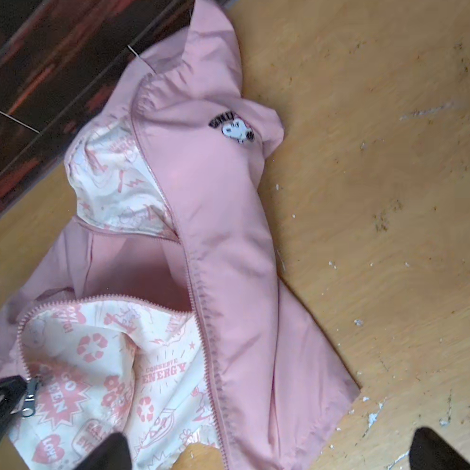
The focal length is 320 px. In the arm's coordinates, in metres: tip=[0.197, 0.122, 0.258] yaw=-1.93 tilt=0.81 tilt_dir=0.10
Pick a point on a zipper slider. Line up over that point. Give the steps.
Zipper slider: at (29, 393)
Spot straight below the gripper: (370, 379)
Offset right in the image ≈ -0.276 m
Offset up in the image ≈ -0.008 m
Image right, in the arm's axes = (cos(yaw), sin(yaw)) = (cos(-1.93), sin(-1.93)) = (-0.352, -0.936)
Image up, in the arm's axes = (-sin(yaw), cos(yaw)) = (0.936, -0.352)
Move = offset right * image right + offset up * image up = -0.276 * (-0.352, -0.936) + (-0.008) * (0.936, -0.352) = (0.090, 0.261) m
Target = tip + move = (0.197, 0.122) + (0.090, 0.261) = (0.287, 0.383) m
Distance to move = sqrt(0.090^2 + 0.261^2) = 0.276 m
Lined up to begin with (within 0.02 m)? 0.276 >= 0.02, so no
